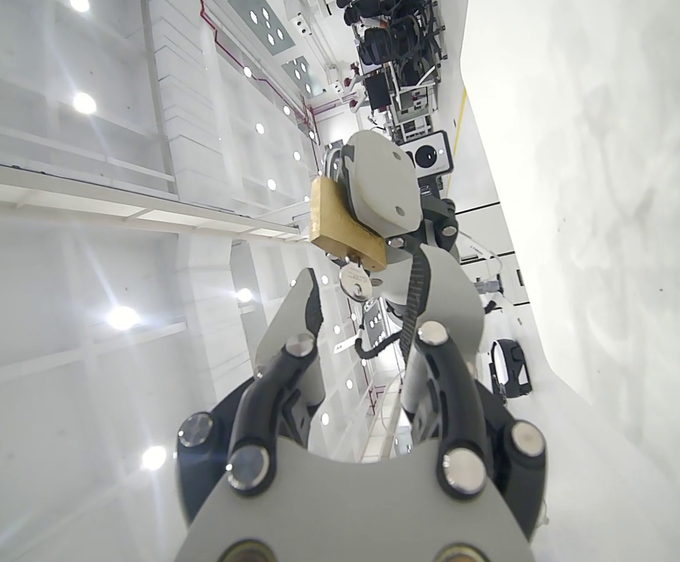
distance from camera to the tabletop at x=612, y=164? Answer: 20 cm.
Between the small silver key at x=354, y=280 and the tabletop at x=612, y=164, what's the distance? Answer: 23 cm.
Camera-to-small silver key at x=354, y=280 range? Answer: 13 cm.
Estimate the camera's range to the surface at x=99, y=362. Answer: 272 cm.
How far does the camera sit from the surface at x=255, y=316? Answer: 461 cm.
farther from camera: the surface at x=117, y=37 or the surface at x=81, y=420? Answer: The surface at x=117, y=37.
